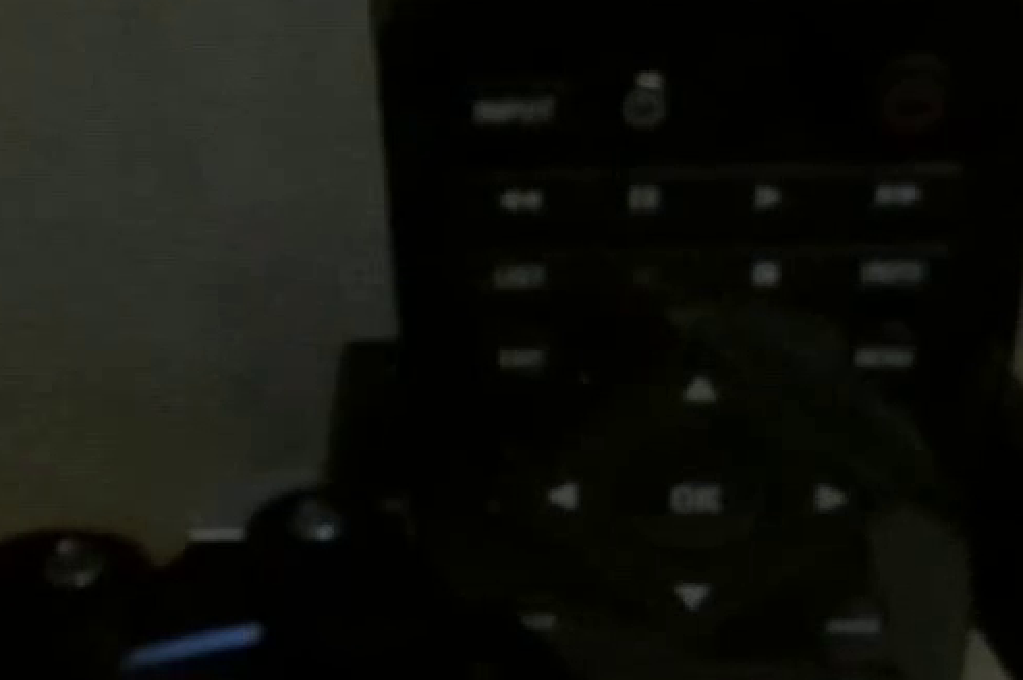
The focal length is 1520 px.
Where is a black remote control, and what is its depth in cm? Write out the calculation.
Position in the image: (721, 96)
Endpoints: (399, 291), (1002, 348)
Size in the image = √((1002 - 399)² + (348 - 291)²) = 606 px
True size ≈ 5.7 cm
Distance from the camera = focal length · true size / size in the image = 1520 · 5.7 / 606 = 14.3 cm
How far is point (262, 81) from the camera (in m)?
0.215
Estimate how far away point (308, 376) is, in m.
0.204
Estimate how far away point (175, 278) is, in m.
0.201
